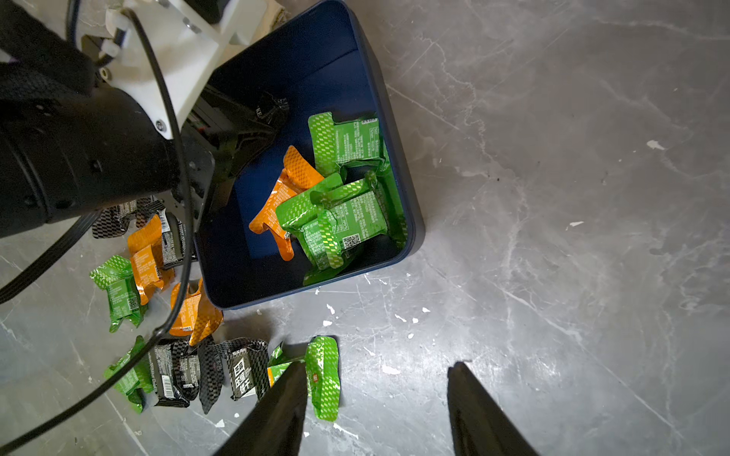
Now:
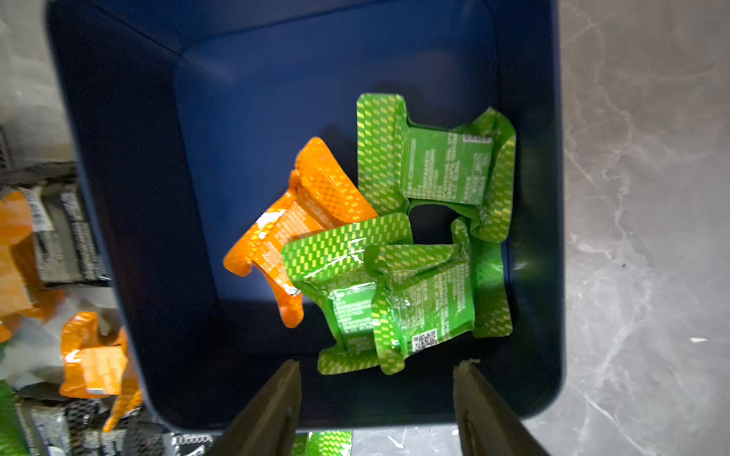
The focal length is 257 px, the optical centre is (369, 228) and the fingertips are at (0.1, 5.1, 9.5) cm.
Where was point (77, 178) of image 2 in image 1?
[181, 200]
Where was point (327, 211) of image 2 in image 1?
[300, 185]
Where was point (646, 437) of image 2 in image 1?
[564, 318]
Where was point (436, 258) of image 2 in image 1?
[352, 190]
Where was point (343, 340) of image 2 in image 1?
[314, 260]
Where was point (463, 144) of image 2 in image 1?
[362, 125]
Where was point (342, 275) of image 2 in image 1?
[308, 217]
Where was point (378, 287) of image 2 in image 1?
[322, 214]
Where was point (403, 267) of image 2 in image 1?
[335, 200]
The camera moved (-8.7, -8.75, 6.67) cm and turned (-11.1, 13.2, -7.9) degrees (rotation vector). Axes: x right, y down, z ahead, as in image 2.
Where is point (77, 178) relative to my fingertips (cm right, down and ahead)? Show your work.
Same point in image 1: (181, 200)
Lens distortion: small
Without the rotation = (181, 200) rotated by (11.1, -13.2, 7.9) degrees = (65, 95)
Shift in y = 95 - 178 = -83 px
Pixels from centre = 95 - 228 = -133 px
Depth = (focal length * move down - pixels from centre * move ahead) / shift = (257 * (-8.75) - (-133) * 6.67) / (-83) = (-2248.75 - (-887.11)) / (-83) = -1361.64 / (-83) = 16.4 cm
Right of the camera ~ -18.7 cm
Down from the camera ~ -3.0 cm
Offset = (right, down, depth) - fingertips = (-18.7, -3.0, 16.4) - (0.1, 5.1, 9.5) = (-18.8, -8.1, 6.9) cm
Is that point where the fingertips would close? no
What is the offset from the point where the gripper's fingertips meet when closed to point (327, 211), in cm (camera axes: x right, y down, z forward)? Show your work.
Same point in image 1: (300, 185)
Lens distortion: small
Without the rotation = (300, 185) rotated by (11.1, -13.2, 7.9) degrees = (236, 109)
Shift in y = 109 - 211 = -102 px
Pixels from centre = 109 - 228 = -119 px
Depth = (focal length * move down - pixels from centre * move ahead) / shift = (257 * (-8.75) - (-119) * 6.67) / (-102) = (-2248.75 - (-793.73)) / (-102) = -1455.02 / (-102) = 14.3 cm
Right of the camera = (x - centre x) * depth / focal length = (327 - 369) * 14.3 / 257 = -2.3 cm
Down from the camera = (y - centre y) * depth / focal length = (211 - 228) * 14.3 / 257 = -0.9 cm
Offset = (right, down, depth) - fingertips = (-2.3, -0.9, 14.3) - (0.1, 5.1, 9.5) = (-2.4, -6.0, 4.8) cm
Is that point where the fingertips would close? no
